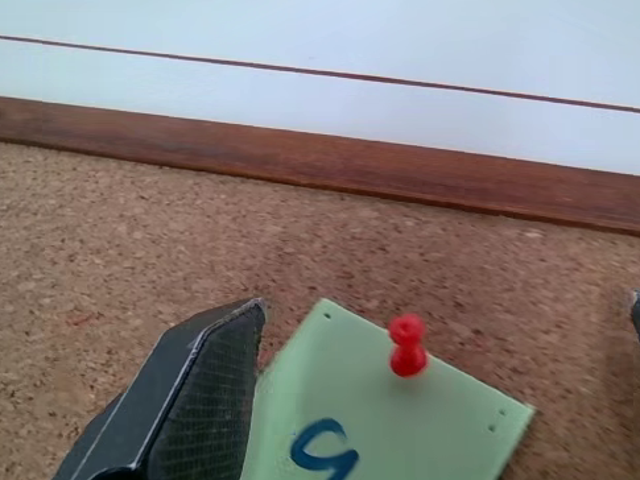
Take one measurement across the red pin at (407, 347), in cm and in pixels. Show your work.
Physical size ≈ 1.3 cm
Opposite edges: (406, 314), (409, 376)
Apparent size = √((409 − 406)² + (376 − 314)²) = 62 px
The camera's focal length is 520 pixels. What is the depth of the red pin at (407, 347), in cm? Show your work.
Depth = focal length × physical size ÷ apparent size = 520 × 1.3 ÷ 62 = 10.9 cm
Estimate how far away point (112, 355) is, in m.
0.121
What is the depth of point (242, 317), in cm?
9.2
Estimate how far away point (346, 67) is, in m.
0.188
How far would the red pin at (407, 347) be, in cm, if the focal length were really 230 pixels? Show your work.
Depth = focal length × physical size ÷ apparent size = 230 × 1.3 ÷ 62 = 4.8 cm
